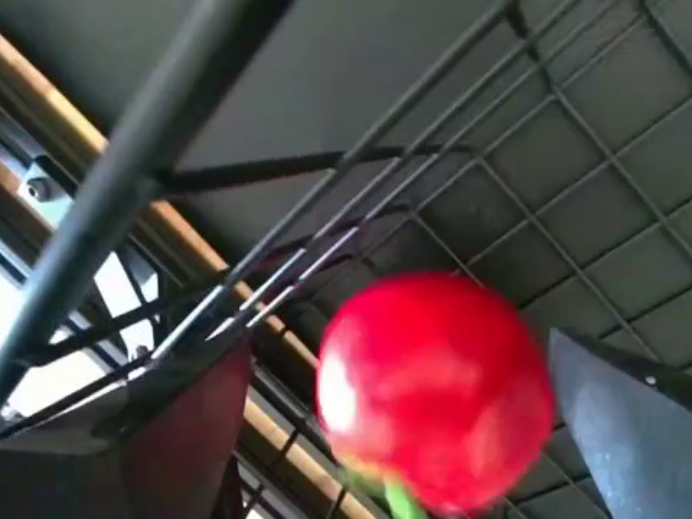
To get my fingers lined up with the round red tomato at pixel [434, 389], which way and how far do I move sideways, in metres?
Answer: right: 0.010
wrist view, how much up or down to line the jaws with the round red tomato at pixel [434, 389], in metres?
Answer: down: 0.018
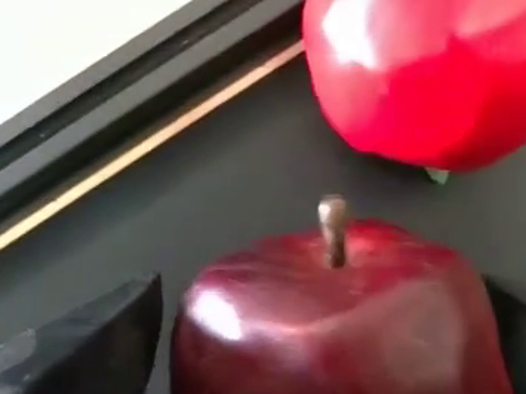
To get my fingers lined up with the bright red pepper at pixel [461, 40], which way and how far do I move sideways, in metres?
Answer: right: 0.024
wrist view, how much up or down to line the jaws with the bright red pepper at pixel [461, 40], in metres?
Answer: up: 0.054
